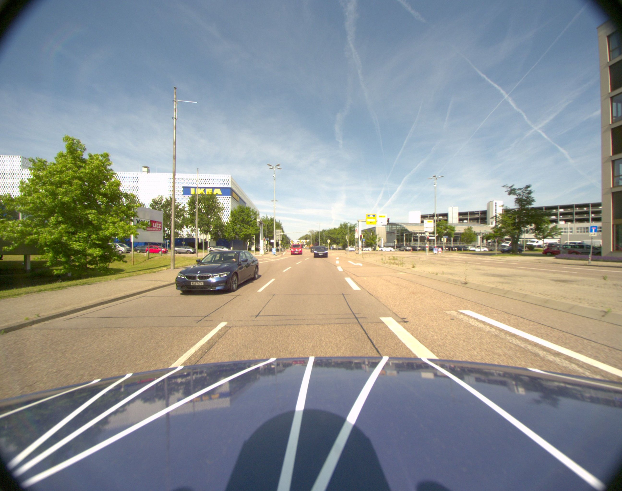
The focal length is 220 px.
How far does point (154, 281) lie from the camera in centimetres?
986

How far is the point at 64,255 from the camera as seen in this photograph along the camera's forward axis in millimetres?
12116

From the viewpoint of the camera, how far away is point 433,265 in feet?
50.5

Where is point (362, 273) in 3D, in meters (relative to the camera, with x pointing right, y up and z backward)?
(2.94, -1.50, -12.75)

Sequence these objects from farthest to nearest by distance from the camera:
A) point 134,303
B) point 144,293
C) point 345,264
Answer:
point 345,264 → point 144,293 → point 134,303

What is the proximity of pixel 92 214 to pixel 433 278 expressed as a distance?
58.8ft

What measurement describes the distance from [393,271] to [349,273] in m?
2.77

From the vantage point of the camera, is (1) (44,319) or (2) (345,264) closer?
(1) (44,319)

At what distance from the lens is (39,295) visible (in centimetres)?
686

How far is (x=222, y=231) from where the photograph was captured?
72178 mm

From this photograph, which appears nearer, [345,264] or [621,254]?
[345,264]

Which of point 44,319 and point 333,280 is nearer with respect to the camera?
point 44,319

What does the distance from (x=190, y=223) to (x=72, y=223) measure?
61.7 metres

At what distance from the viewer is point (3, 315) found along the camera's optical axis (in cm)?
511

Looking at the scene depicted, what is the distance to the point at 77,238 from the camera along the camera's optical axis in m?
12.3

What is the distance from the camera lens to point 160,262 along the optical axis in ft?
81.8

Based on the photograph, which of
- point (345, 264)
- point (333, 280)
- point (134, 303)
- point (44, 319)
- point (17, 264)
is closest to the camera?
point (44, 319)

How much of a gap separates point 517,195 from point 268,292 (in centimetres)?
4629

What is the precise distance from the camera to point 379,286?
852cm

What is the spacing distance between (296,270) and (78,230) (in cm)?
1294

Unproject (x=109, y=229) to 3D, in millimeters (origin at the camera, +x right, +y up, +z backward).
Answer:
(-11654, 1052, -12536)

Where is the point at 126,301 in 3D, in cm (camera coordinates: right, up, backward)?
(-576, -167, -676)

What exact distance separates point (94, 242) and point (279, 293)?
12.6 m
